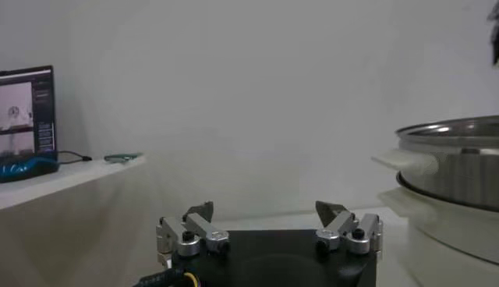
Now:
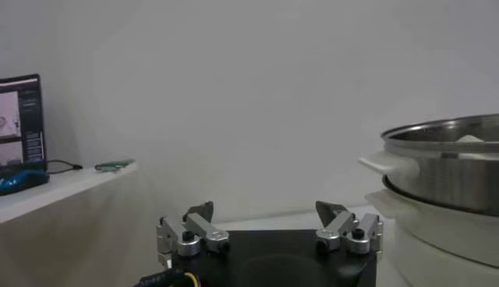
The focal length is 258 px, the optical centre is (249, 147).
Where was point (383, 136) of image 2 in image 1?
[398, 132]
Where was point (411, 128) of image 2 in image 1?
[429, 126]
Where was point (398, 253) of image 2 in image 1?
[410, 253]
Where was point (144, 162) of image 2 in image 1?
[152, 156]
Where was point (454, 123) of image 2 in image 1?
[474, 123]
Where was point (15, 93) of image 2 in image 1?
[29, 83]
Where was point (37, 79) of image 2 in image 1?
[51, 70]
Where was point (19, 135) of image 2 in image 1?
[31, 125]
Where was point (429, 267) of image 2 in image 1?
[444, 268]
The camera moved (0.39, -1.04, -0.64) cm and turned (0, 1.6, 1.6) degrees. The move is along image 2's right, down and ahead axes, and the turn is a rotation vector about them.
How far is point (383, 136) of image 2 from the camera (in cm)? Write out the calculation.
In image 1: (398, 132)
Lens distortion: small
With the camera's turn undone = (398, 132) rotated by (0, -1.6, -1.6) degrees = (388, 128)
Shift in y = 128 - 136 = -8 px, too small to triangulate
Depth ≈ 38.6 cm
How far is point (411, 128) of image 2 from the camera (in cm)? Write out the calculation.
In image 1: (429, 126)
Lens distortion: small
With the camera's turn undone = (429, 126) rotated by (0, -1.6, -1.6) degrees = (418, 122)
Shift in x = 418 - 411 = 7 px, too small to triangulate
Depth ≈ 43.2 cm
